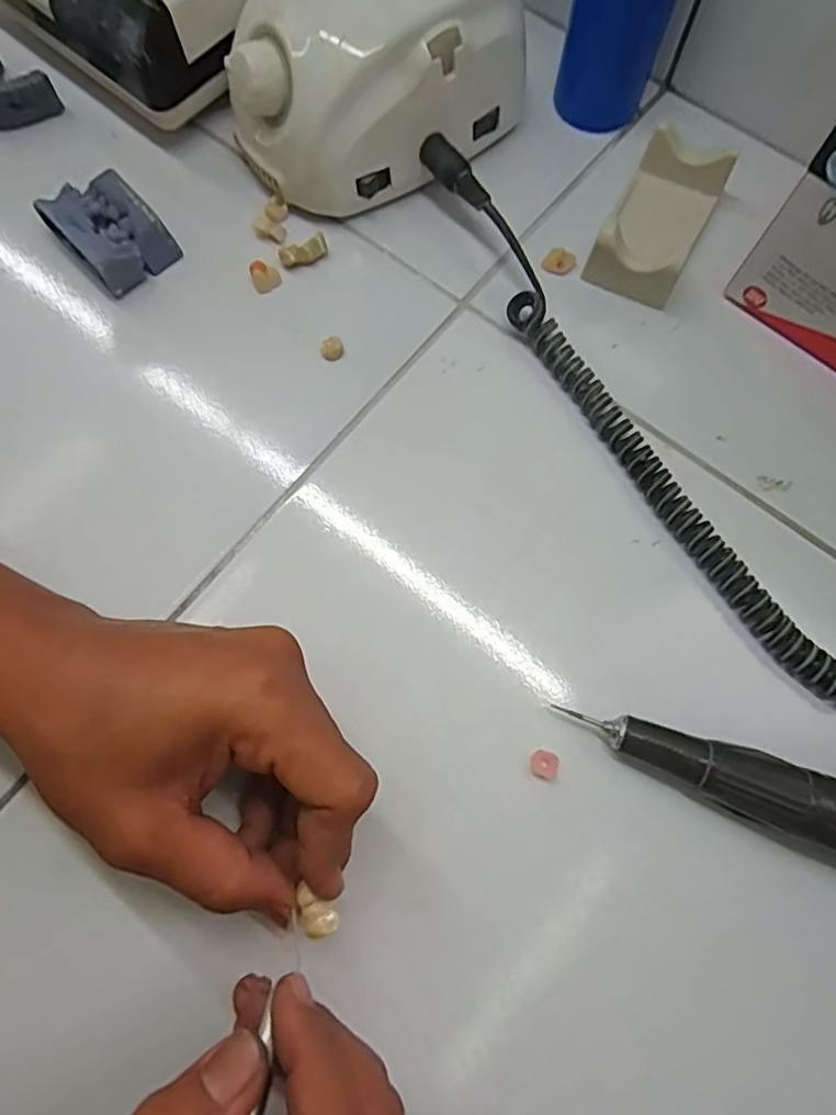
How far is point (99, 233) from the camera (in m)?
0.309
